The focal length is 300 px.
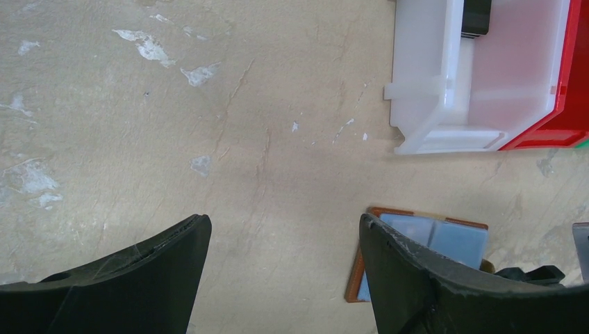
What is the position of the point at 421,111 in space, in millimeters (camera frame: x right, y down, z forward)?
(98, -46, 238)

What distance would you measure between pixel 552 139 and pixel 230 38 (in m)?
0.350

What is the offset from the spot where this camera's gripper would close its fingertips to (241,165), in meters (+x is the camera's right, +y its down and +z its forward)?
(-0.041, -0.028, 0.104)

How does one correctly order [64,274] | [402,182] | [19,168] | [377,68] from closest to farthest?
[64,274], [19,168], [377,68], [402,182]

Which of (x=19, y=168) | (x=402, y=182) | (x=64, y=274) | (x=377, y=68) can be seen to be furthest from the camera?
(x=402, y=182)

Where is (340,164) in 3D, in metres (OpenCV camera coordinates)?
(0.039, -0.005, 0.282)

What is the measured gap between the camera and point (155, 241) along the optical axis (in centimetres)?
10.2

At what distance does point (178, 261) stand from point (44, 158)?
0.171 metres

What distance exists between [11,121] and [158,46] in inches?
4.25

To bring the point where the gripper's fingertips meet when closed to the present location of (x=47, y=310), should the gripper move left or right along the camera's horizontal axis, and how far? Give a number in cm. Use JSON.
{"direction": "left", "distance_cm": 3.6}

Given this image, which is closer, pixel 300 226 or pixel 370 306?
pixel 300 226

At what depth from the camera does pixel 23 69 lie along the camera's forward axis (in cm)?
19.5

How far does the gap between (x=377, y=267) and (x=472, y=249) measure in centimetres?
28.8

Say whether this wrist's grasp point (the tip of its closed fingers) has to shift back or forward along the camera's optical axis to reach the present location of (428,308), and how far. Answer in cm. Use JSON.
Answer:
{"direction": "back", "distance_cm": 7.5}

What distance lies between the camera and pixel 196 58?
0.227m

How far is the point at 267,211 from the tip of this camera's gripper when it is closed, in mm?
120

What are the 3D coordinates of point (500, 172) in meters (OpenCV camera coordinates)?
(0.241, 0.004, 0.354)

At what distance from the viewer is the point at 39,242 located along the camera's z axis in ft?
0.700

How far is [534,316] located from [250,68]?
23.5 centimetres

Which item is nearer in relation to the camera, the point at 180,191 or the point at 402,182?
the point at 180,191

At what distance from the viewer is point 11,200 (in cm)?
20.4

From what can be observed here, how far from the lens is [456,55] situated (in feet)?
0.686

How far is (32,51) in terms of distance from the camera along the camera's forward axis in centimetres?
19.5

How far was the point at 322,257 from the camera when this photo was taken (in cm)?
29.2

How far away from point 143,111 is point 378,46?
0.688 ft

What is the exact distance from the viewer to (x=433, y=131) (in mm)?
255

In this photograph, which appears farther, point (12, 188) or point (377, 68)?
point (377, 68)
